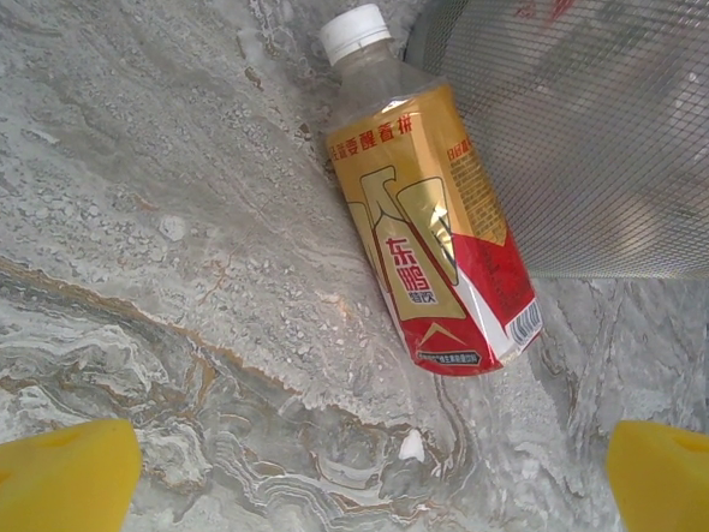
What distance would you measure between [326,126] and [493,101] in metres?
0.085

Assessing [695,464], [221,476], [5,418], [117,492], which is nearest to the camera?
[695,464]

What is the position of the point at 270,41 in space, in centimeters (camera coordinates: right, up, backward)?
(-4.1, 10.9, -23.0)

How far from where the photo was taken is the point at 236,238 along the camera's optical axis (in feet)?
0.693

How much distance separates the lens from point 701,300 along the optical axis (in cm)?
65.9

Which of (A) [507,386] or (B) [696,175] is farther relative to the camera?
(A) [507,386]

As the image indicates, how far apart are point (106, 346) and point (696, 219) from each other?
0.799 feet

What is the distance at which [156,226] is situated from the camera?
7.47 inches

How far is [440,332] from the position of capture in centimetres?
23.7

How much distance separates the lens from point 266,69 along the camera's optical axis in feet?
0.746

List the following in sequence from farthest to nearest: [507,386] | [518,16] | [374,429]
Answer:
[507,386] → [374,429] → [518,16]

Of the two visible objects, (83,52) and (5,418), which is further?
(83,52)

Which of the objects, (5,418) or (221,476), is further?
(221,476)

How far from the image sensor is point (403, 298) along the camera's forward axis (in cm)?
24.3

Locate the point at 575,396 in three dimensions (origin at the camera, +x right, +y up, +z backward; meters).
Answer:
(0.190, -0.113, -0.399)

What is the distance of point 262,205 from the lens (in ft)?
0.725

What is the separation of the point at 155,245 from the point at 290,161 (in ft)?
0.254

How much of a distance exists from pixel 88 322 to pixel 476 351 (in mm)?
168

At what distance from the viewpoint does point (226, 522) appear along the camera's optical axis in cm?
19.8

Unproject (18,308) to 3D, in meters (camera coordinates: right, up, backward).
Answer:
(-0.113, -0.014, -0.159)

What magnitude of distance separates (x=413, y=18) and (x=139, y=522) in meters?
0.306

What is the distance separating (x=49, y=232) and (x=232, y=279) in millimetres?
70

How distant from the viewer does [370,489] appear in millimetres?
249
